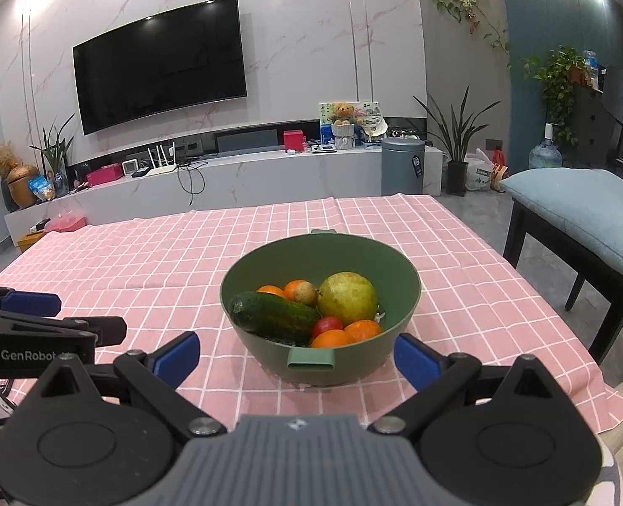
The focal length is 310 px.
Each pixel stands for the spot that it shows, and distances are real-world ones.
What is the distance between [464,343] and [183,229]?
589 mm

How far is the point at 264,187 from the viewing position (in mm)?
1859

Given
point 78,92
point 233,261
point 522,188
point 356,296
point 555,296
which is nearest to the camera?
point 356,296

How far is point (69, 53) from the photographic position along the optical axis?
1.431 metres

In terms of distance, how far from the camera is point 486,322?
337mm

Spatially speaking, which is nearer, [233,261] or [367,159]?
[233,261]

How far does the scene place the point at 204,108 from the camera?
1.821 metres

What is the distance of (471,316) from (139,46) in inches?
87.62

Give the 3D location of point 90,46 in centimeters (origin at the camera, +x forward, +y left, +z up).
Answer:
(139.8, 149.1, 144.0)

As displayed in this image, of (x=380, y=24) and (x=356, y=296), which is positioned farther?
(x=380, y=24)

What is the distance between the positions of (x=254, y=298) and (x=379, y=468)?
0.195 metres

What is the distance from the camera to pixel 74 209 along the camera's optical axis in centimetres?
179.4

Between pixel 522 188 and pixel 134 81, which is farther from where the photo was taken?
pixel 134 81

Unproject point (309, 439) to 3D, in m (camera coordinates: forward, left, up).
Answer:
(0.049, 0.000, -0.033)

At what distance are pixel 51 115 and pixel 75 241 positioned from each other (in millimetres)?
1959

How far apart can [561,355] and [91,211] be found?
8.025ft

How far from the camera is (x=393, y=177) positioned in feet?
5.480

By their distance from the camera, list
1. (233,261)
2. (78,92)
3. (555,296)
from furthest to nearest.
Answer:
(78,92) > (555,296) > (233,261)

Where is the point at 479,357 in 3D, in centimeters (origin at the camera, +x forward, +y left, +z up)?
(29.1, -18.2, -11.1)

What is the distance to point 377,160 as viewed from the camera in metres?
1.818

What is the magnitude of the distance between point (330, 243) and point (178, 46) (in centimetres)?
191.3

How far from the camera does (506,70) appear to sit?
174.7 cm

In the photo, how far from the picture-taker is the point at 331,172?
72.52 inches
